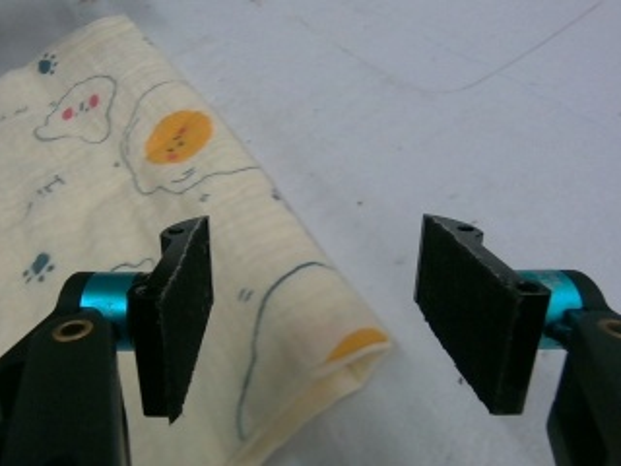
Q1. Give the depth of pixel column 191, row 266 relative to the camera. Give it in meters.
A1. About 0.084 meters

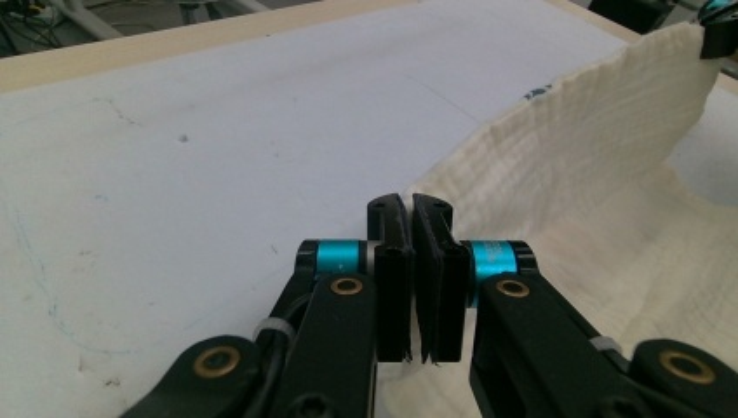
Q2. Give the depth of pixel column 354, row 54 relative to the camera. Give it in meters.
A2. About 0.338 meters

